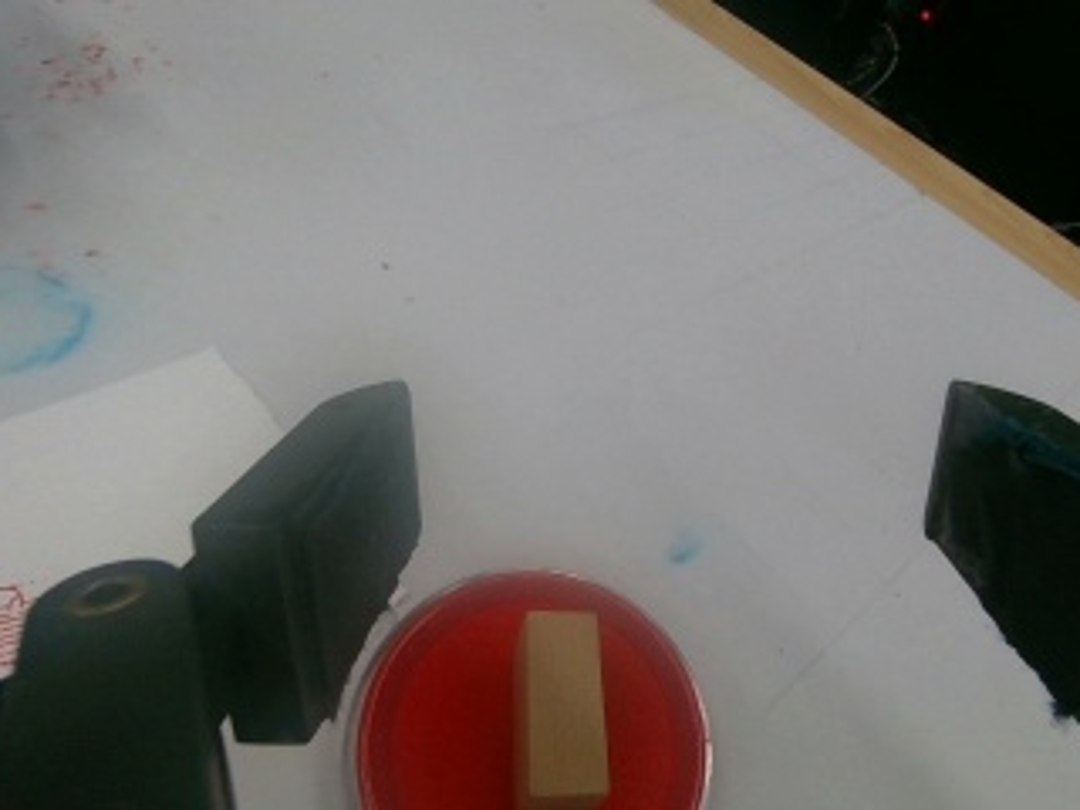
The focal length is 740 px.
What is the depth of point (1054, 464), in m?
0.08
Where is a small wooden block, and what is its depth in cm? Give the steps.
Pixel: (561, 747)
Opposite edges: (518, 710), (602, 710)
Apparent size = 602 - 518 = 84 px
True size ≈ 1.6 cm
Depth = focal length · true size / apparent size = 740 · 1.6 / 84 = 14.1 cm
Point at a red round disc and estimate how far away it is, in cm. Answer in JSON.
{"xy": [437, 703], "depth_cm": 15.8}
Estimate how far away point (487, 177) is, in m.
0.31
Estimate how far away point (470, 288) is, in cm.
26.2
